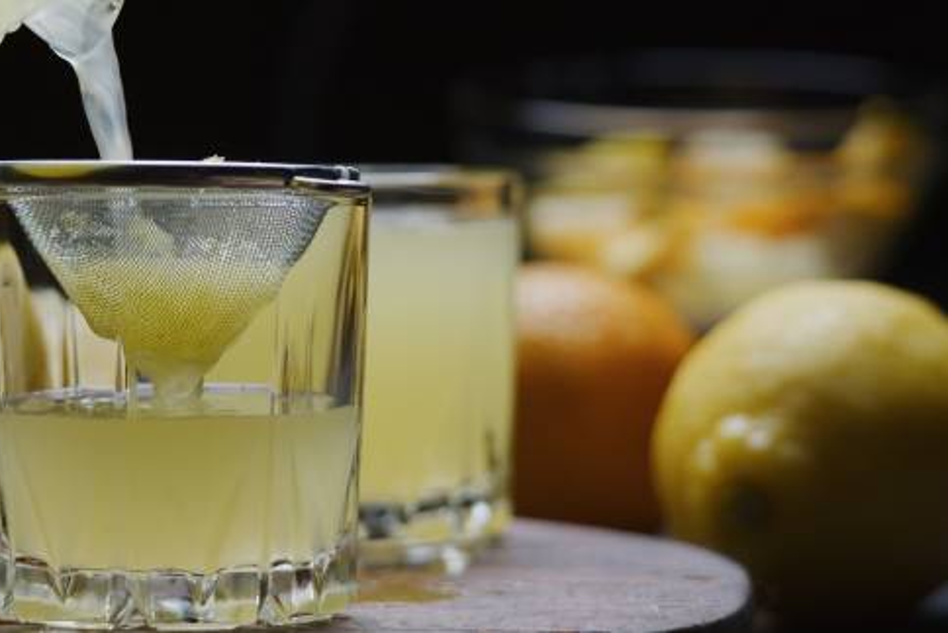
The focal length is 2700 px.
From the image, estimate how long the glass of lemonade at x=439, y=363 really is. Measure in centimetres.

9.3

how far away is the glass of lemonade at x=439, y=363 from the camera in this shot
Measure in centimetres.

63.5

